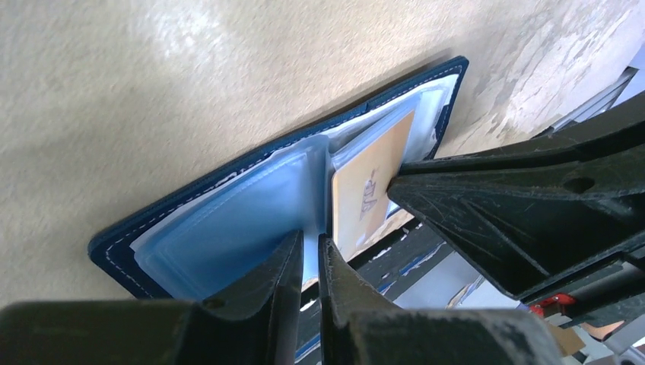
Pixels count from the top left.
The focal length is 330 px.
the table near (152,91) depth from viewpoint = 0.08 m
depth to the spot at (595,316) = 0.14 m
range to the spot at (597,199) = 0.12 m
which farther the spot at (207,121) vs the spot at (533,245) = the spot at (533,245)
